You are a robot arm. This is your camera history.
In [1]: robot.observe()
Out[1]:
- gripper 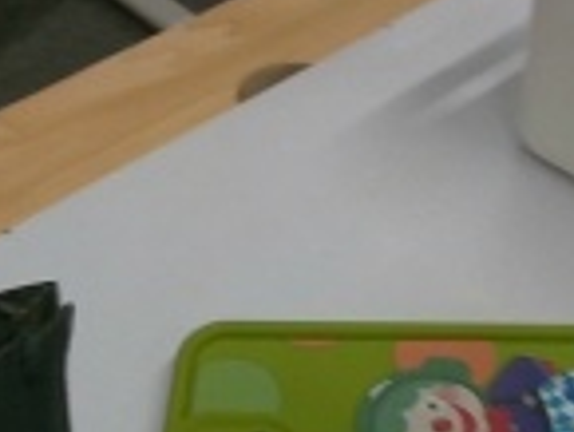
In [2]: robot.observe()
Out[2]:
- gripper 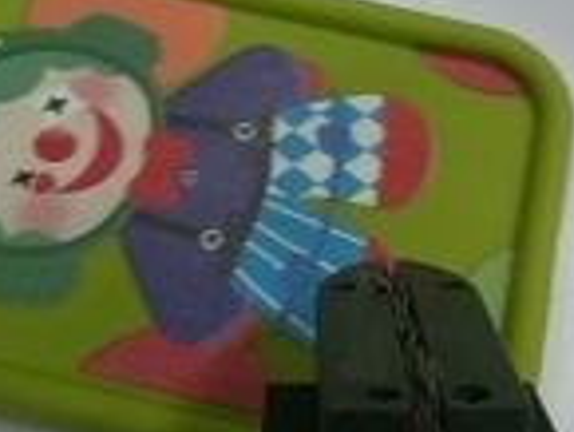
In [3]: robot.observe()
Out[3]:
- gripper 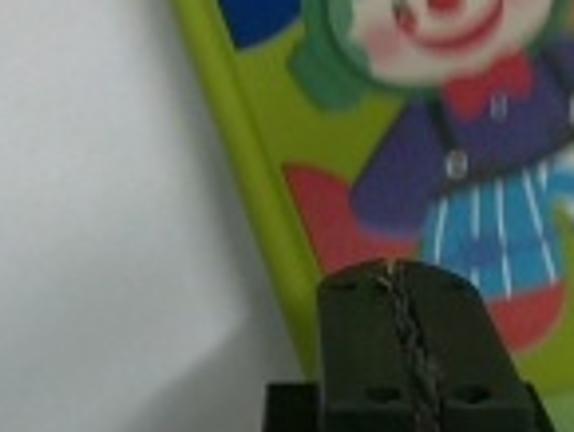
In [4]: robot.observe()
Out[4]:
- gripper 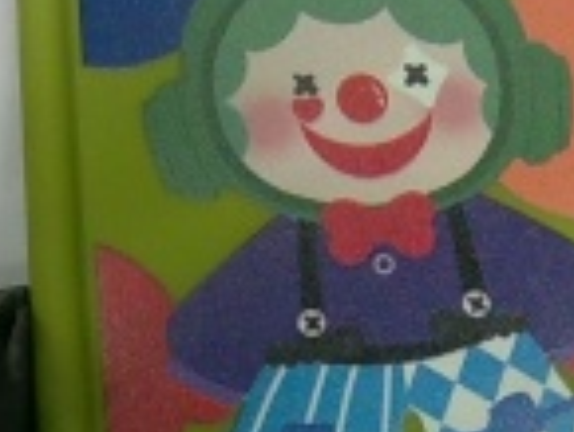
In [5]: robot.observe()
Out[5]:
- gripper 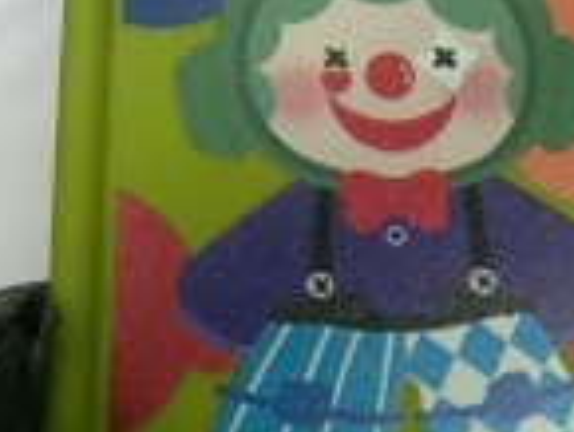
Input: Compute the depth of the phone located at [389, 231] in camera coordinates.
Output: Approx. 8.8cm.
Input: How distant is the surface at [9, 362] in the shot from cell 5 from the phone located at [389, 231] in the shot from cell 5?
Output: Approx. 3.9cm.
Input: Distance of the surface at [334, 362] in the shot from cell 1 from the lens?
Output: Approx. 25.4cm.
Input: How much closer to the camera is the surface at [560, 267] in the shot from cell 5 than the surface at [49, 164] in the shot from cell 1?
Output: 29.0cm.
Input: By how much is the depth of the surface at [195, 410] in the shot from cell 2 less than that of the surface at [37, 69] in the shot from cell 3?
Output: 3.7cm.
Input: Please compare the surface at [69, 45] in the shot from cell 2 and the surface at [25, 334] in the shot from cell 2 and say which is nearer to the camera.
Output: The surface at [25, 334] in the shot from cell 2.
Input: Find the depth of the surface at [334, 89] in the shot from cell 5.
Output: Approx. 9.4cm.
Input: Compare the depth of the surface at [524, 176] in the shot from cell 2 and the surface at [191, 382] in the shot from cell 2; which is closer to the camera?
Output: The surface at [191, 382] in the shot from cell 2.
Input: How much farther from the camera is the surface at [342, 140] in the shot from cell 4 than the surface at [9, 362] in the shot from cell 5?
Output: 2.1cm.
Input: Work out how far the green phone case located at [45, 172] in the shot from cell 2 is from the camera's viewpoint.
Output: Approx. 12.5cm.
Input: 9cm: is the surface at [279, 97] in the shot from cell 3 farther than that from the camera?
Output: Yes.
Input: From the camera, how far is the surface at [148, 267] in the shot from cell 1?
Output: Approx. 30.1cm.
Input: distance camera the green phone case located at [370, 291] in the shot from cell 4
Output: Approx. 9.3cm.
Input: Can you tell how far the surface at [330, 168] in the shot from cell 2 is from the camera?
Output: Approx. 13.0cm.
